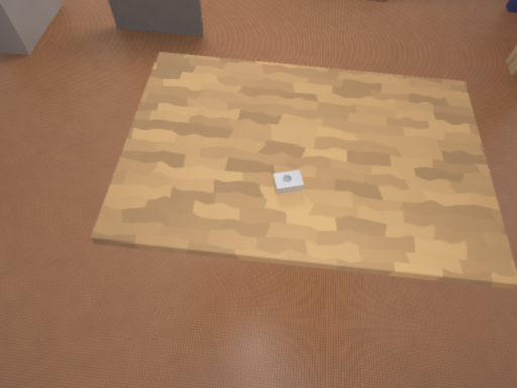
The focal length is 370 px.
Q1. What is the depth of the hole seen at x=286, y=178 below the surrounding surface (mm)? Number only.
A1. 11

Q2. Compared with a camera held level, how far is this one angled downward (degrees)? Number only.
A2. 58

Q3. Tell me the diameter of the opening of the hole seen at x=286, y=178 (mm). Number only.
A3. 21

